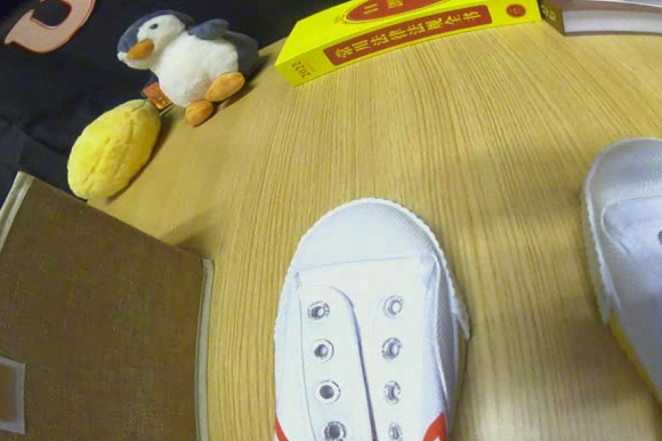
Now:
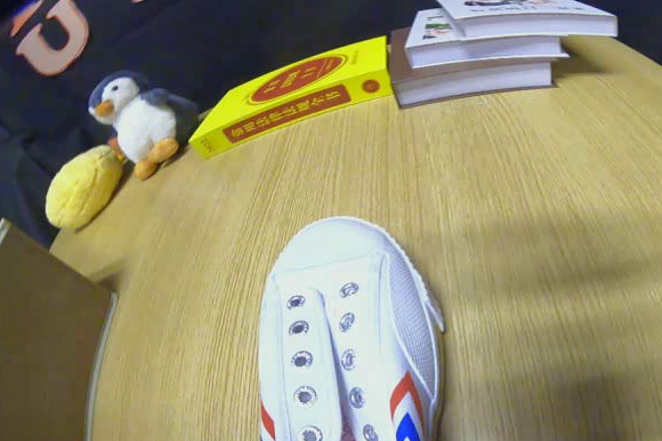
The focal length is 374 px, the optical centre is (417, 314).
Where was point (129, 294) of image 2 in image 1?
[228, 256]
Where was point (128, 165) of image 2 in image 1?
[170, 113]
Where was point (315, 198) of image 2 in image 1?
[525, 121]
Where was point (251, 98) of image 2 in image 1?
[349, 19]
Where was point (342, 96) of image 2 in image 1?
[483, 17]
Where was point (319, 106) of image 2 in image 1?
[453, 26]
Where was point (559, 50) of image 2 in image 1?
out of view
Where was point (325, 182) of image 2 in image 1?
[526, 104]
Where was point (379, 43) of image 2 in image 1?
out of view
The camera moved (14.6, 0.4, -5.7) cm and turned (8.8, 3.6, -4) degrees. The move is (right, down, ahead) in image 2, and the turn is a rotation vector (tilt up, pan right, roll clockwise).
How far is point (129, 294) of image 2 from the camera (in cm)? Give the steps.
In image 1: (228, 256)
Lens distortion: too large to triangulate
Estimated depth ≈ 29.2 cm
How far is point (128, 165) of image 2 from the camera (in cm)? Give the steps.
In image 1: (170, 113)
Lens distortion: too large to triangulate
Estimated depth ≈ 49.5 cm
